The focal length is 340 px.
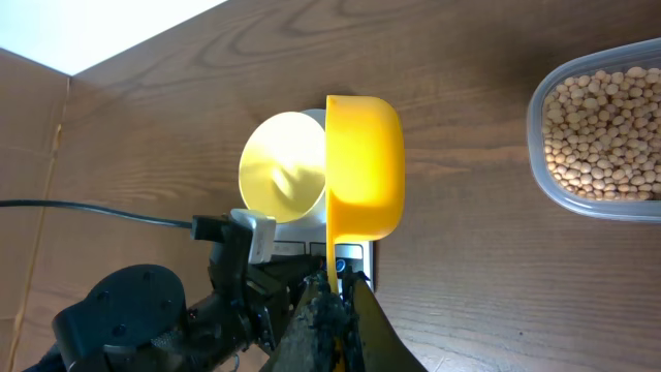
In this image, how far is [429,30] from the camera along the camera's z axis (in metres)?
0.386

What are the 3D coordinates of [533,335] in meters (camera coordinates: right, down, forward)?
(0.177, 0.130, 0.285)

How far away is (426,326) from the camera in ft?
1.081

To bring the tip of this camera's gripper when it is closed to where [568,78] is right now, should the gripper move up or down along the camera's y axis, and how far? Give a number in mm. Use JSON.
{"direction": "up", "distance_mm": 114}

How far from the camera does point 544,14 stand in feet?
1.073

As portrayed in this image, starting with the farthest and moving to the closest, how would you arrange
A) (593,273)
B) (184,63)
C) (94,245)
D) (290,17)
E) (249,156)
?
(94,245) > (184,63) > (290,17) > (249,156) > (593,273)

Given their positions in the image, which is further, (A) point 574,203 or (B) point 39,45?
(B) point 39,45

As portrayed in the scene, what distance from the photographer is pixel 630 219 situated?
217 millimetres

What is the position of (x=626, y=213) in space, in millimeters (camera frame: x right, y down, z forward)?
(195, 19, 216)

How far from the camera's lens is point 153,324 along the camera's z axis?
0.657 ft

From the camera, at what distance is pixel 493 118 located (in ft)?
1.094

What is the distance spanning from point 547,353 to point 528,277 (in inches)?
2.45

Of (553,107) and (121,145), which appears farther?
(121,145)

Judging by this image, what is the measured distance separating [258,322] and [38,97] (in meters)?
0.899

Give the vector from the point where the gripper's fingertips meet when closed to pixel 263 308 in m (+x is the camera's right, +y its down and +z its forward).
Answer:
(-0.052, 0.068, 0.181)

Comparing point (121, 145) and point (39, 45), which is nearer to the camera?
point (121, 145)

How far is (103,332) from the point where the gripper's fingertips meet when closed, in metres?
0.169

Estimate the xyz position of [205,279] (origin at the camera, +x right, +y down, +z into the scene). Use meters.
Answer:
(-0.180, 0.140, 0.492)

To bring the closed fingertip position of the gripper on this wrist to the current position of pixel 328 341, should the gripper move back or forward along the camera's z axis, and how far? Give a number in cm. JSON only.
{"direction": "back", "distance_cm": 3.0}

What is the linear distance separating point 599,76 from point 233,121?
44.5cm

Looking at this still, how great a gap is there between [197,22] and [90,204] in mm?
438

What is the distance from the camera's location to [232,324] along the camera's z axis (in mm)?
280

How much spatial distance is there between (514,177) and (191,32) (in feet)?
1.978

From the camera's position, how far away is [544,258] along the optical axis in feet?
0.953

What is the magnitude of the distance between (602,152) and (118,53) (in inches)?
35.60

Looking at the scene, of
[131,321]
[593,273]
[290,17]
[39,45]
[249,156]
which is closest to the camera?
[131,321]

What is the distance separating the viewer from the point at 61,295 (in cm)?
69.4
